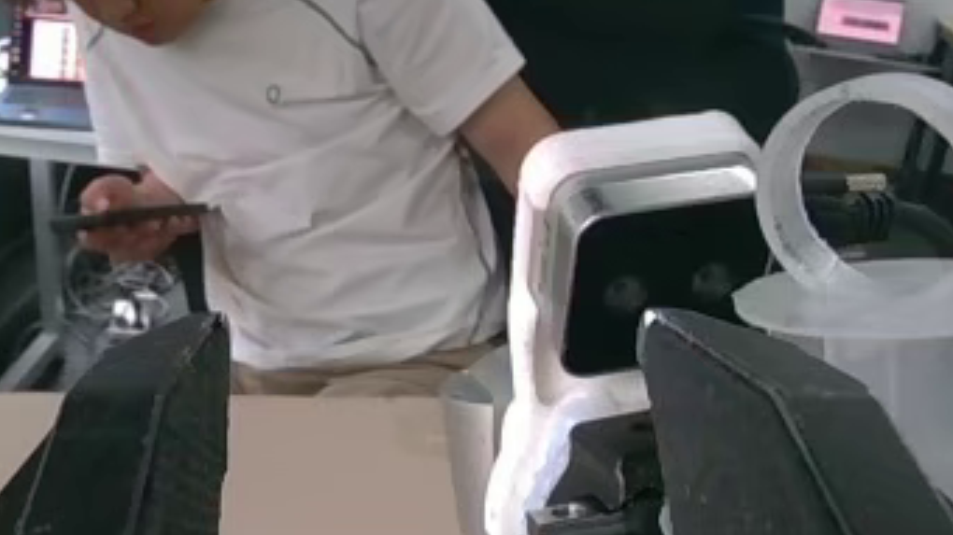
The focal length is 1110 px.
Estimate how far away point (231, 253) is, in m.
1.17
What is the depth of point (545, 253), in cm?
20.9
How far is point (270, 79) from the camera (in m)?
1.09
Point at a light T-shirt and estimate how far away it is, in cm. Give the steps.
Pixel: (306, 113)
Edge pixels: (205, 235), (507, 36)
Apparent size = sqrt((507 - 205)^2 + (235 - 36)^2) = 362 px
True size ≈ 37.3 cm
Distance = focal length * true size / apparent size = 1110 * 37.3 / 362 = 114.4 cm
